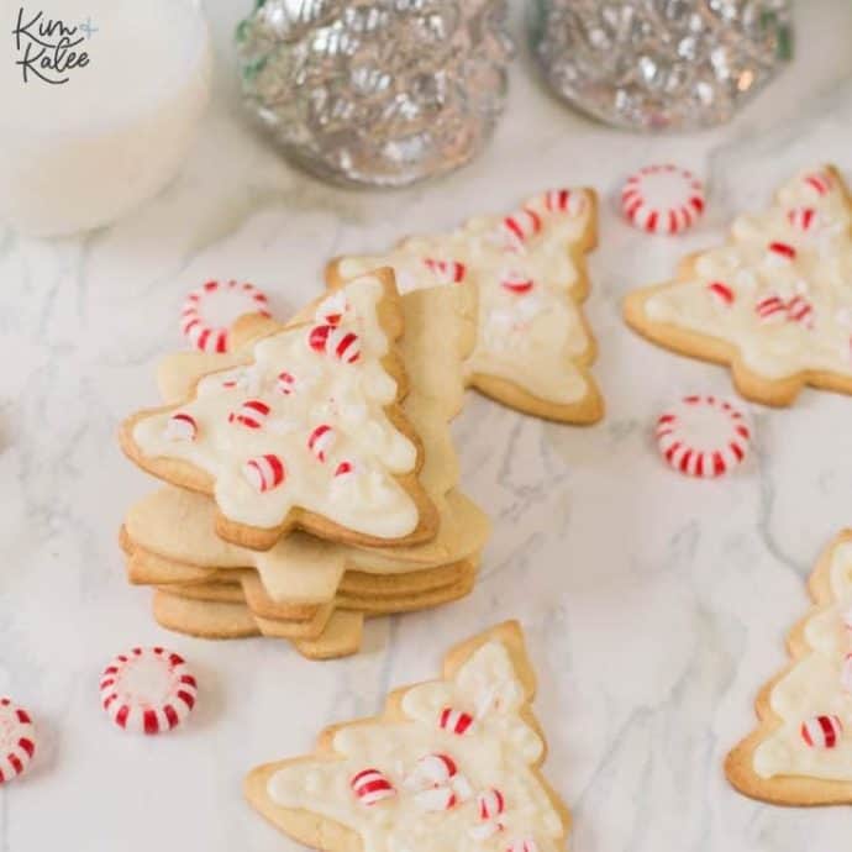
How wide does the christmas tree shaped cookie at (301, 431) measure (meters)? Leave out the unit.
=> 0.063
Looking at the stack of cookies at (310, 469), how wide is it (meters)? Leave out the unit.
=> 0.091
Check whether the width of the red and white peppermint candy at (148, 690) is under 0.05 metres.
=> Yep.
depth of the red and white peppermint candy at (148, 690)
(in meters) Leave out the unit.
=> 0.688
